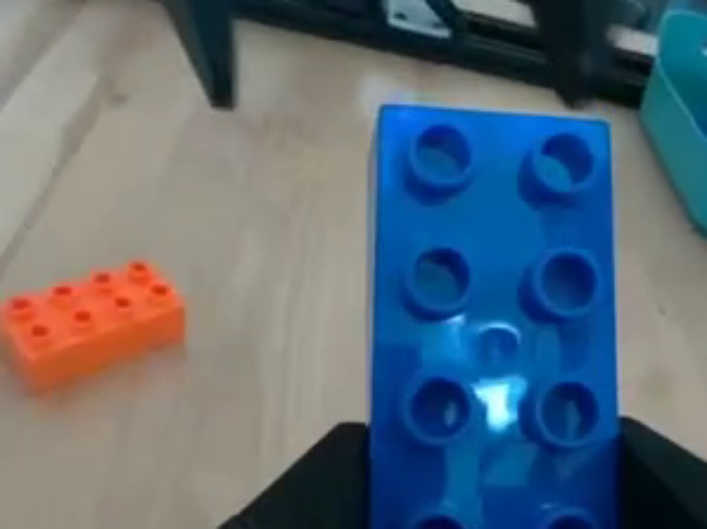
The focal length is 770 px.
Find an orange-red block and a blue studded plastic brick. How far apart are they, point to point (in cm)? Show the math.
Orange-red block: pixel (88, 323), depth ≈ 27.9 cm
Blue studded plastic brick: pixel (494, 409), depth ≈ 9.8 cm
Offset in the image plane ≈ 12.8 cm
Depth offset = 27.9 − 9.8 = 18.1 cm
Distance = √(offset in the image plane² + depth offset²) = √(12.8² + 18.1²) = 22.2 cm
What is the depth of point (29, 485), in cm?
25.2
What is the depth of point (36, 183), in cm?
36.4
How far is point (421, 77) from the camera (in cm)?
55.2
